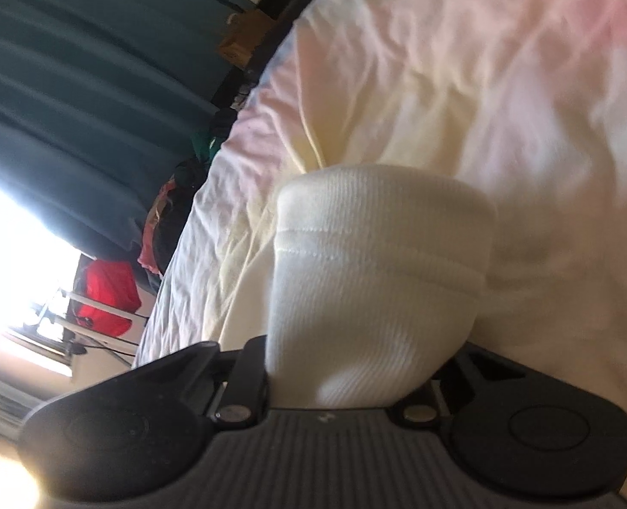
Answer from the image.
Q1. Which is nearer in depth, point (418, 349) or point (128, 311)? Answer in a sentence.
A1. The nearer one is point (418, 349).

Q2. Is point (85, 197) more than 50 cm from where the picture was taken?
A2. yep

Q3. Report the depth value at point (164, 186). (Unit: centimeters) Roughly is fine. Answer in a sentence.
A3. I'd say 137 cm.

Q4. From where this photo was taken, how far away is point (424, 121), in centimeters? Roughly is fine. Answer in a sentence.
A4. It's 23 cm away.

